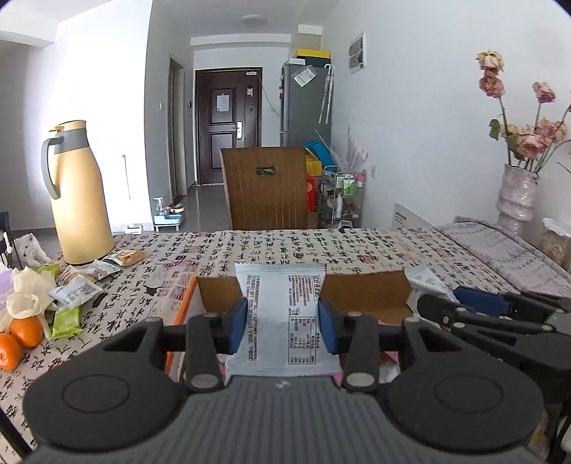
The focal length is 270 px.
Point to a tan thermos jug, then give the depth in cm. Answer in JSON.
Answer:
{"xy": [80, 196], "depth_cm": 43.4}

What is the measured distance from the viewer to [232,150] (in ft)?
3.60

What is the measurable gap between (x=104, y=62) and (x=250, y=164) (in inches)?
92.51

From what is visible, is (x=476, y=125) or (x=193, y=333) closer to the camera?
(x=193, y=333)

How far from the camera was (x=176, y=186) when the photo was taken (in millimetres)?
3669

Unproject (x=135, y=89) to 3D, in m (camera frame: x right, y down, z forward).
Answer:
(-1.454, -1.458, 2.029)

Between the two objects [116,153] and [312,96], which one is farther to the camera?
[312,96]

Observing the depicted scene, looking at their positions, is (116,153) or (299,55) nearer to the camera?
(116,153)

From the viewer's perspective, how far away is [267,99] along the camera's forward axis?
4.18 m

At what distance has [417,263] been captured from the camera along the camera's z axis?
1.677ft

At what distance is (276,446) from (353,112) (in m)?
2.51

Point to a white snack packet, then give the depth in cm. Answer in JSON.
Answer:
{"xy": [282, 314], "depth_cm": 13.0}

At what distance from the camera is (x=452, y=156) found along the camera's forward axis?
101.2 cm

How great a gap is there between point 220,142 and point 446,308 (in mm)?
4725

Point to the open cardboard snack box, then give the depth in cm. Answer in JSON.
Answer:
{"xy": [364, 294], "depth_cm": 36.2}

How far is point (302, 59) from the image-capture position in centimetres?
254.8

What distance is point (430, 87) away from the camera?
1065 mm

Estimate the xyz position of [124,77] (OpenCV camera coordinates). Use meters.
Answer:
(-1.586, -1.590, 1.949)

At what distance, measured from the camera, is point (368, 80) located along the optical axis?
5.833 ft

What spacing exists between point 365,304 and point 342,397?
0.34 m
